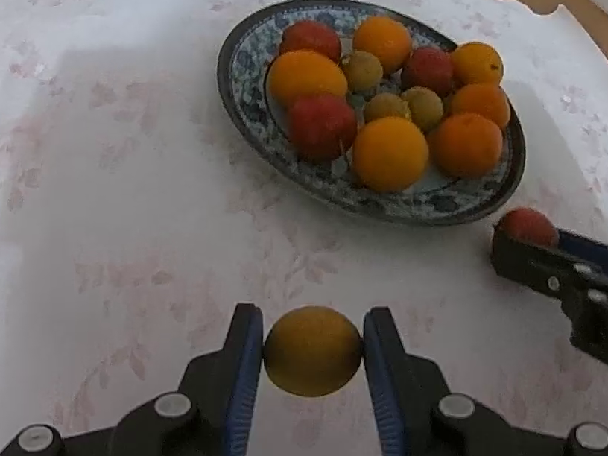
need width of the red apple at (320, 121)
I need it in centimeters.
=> 3.0 centimeters
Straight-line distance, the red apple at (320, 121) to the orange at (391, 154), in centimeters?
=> 3.4 centimeters
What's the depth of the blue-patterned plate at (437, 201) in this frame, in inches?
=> 8.4 inches
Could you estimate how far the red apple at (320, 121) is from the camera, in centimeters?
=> 19.5 centimeters
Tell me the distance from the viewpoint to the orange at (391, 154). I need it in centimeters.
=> 19.3 centimeters
